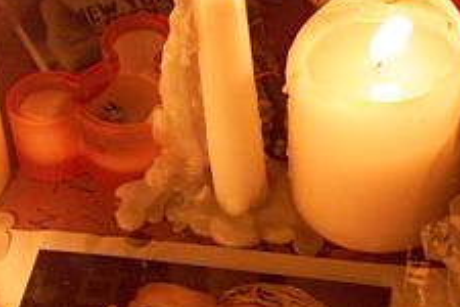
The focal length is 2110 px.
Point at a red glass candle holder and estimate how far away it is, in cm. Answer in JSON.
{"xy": [93, 109], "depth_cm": 85.4}
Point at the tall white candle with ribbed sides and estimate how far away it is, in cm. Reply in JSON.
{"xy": [227, 72], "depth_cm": 77.8}
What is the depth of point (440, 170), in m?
0.784
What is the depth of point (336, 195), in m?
0.793
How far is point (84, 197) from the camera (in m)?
0.853
